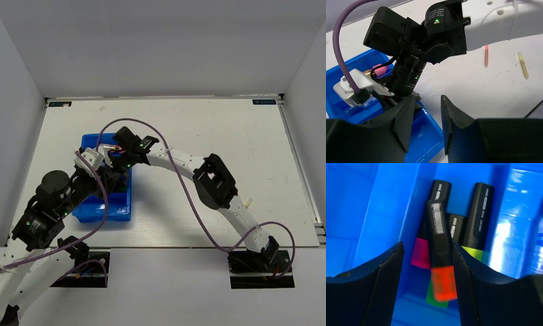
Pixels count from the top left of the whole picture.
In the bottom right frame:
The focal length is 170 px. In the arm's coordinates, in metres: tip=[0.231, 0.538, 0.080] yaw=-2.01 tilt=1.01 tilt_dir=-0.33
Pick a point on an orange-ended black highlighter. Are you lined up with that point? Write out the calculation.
Orange-ended black highlighter: pixel (441, 250)
Where the gripper would land if lowered straight down: (433, 246)
Offset right in the image ≈ 0.009 m
Offset up in the image ≈ -0.005 m
Image right, in the arm's axes = (cos(yaw), sin(yaw)) = (cos(-2.01), sin(-2.01)) = (-0.425, -0.905)
Image up, in the arm's axes = (-sin(yaw), cos(yaw)) = (0.905, -0.425)
Move = offset right × image right + offset up × image up = 0.009 × (-0.425, -0.905) + (-0.005) × (0.905, -0.425) = (-0.008, -0.006) m
New position = tip + move = (0.231, 0.538) + (-0.008, -0.006) = (0.223, 0.532) m
Distance to move = √((-0.008)² + (-0.006)²) = 0.010 m
Lined up (within 0.02 m)? 0.010 < 0.02, so yes
